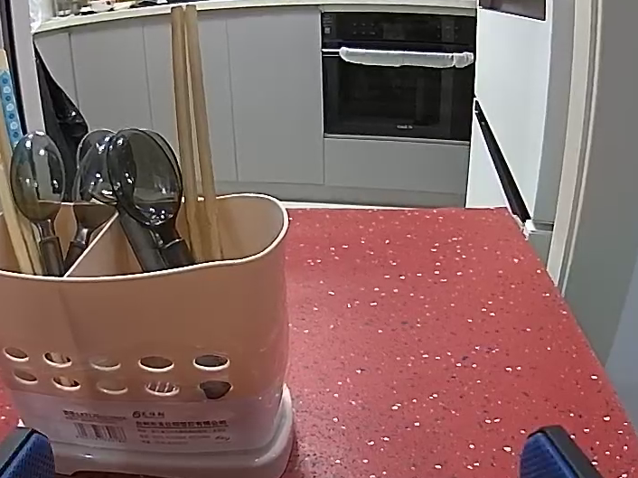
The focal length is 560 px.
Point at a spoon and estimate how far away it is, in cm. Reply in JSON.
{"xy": [142, 164], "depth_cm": 27.6}
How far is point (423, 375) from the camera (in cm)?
35.4
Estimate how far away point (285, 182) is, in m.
2.131
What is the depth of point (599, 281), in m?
0.470
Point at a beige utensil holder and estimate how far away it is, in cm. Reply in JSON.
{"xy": [142, 373], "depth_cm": 24.2}
